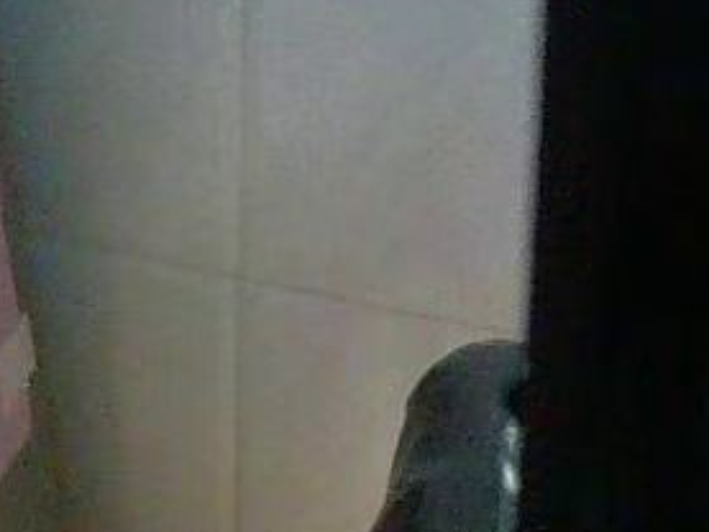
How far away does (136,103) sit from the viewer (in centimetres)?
55.6

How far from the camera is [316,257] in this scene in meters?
0.574

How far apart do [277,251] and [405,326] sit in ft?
0.260

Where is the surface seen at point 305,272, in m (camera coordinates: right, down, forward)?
(-0.025, 0.004, 0.581)

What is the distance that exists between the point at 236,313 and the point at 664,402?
56.3cm

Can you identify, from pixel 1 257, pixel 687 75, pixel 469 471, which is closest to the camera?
pixel 687 75

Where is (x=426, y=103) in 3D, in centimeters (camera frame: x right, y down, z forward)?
(3.5, -7.7, 51.2)

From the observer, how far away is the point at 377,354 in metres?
0.595

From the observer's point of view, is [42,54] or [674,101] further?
[42,54]

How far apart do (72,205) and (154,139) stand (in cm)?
6.8

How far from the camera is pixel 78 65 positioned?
21.76 inches

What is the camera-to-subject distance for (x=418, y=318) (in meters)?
0.575

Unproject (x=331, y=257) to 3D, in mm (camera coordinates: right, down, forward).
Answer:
(-11, -4, 571)

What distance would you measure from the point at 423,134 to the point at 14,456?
256mm

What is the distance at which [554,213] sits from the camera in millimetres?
55

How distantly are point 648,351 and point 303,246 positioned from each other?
0.524 m

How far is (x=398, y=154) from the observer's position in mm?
531

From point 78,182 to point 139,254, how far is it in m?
0.049

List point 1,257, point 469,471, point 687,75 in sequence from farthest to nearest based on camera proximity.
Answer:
1. point 1,257
2. point 469,471
3. point 687,75

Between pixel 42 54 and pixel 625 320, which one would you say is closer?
pixel 625 320

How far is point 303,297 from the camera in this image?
0.590 m

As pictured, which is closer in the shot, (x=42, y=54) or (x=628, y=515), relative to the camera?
(x=628, y=515)

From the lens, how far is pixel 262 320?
0.606 meters
